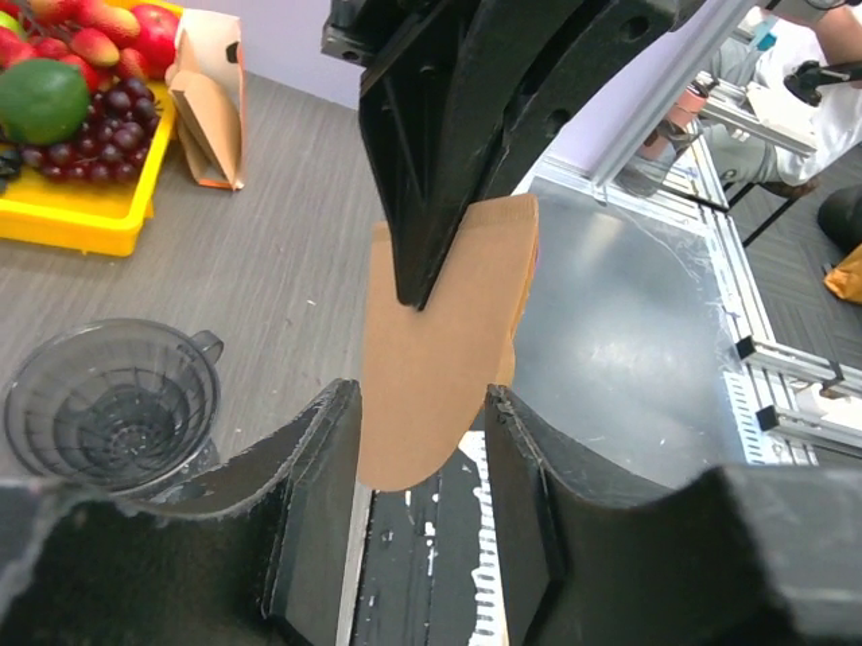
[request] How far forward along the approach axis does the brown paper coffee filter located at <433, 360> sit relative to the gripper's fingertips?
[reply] 3.2 centimetres ahead.
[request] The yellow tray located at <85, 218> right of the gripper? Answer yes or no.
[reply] no
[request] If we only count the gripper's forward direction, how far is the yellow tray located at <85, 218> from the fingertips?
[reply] That'd be 28.7 centimetres.
